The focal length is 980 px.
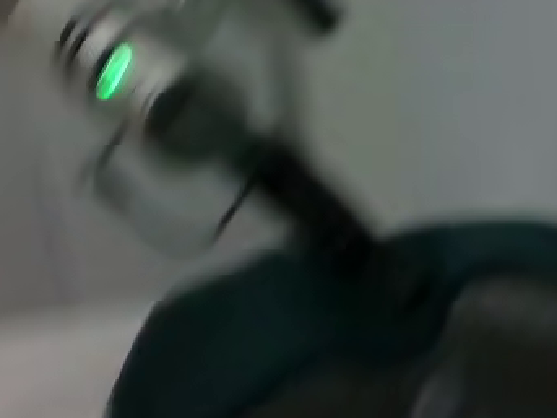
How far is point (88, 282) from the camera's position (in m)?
1.427

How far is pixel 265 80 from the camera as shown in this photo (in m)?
1.381

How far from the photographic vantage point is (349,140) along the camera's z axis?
1.110 metres

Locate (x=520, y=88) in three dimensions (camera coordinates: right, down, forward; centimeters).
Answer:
(18.3, -9.1, 73.9)

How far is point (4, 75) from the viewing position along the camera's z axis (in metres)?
1.316

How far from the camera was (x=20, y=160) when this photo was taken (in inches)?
53.39

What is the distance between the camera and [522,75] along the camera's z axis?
73.2cm

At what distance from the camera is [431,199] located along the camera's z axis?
3.101ft

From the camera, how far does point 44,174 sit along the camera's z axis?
1.369 meters

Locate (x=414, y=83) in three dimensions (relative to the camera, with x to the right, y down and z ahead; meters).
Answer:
(0.128, -0.117, 0.913)

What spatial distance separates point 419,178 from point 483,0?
9.33 inches

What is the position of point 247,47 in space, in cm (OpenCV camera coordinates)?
(-4.3, -22.4, 136.0)

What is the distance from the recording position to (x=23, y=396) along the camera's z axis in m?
0.670
